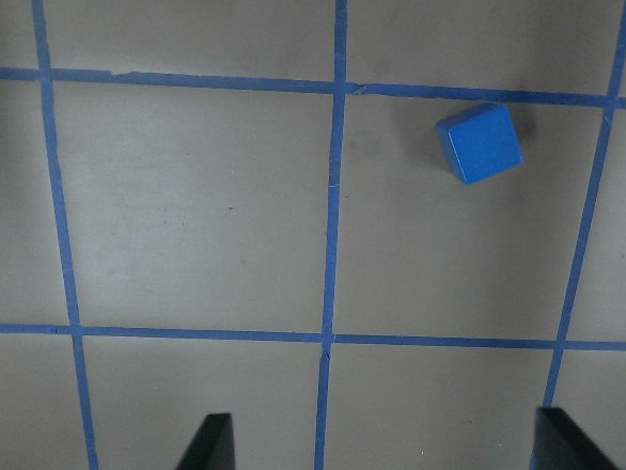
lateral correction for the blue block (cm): right by 9
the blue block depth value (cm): 39
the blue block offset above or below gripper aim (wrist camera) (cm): up by 11
